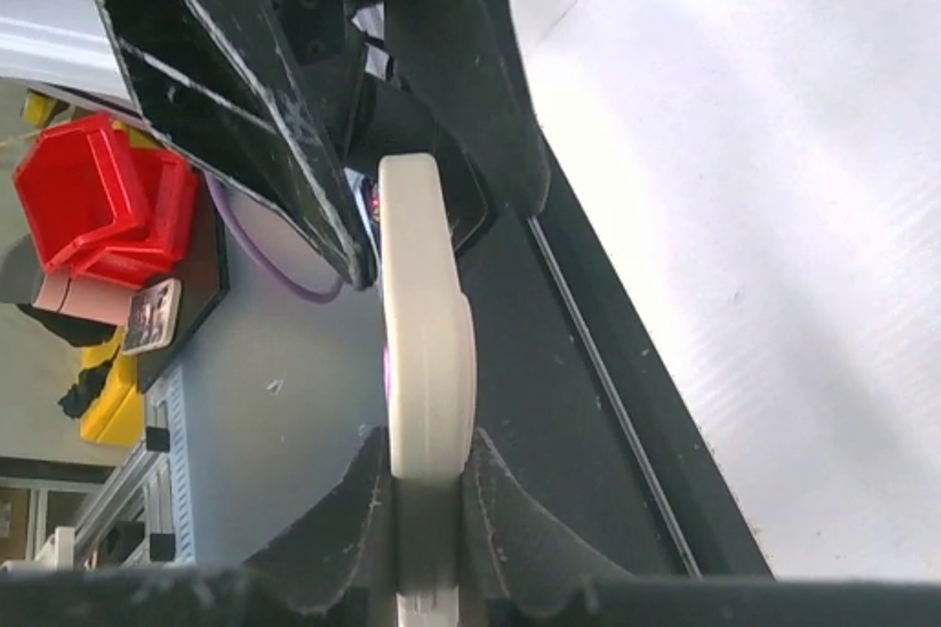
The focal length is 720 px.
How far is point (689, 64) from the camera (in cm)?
35.0
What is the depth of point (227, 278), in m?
0.730
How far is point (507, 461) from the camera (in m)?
0.386
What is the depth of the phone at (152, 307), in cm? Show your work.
True span ≈ 7.7 cm
Edge pixels: (146, 350), (157, 283)
Span in the image = √((157 - 146)² + (350 - 283)²) = 68 px
Distance from the camera = focal length · true span / span in the image = 720 · 7.7 / 68 = 81.5 cm
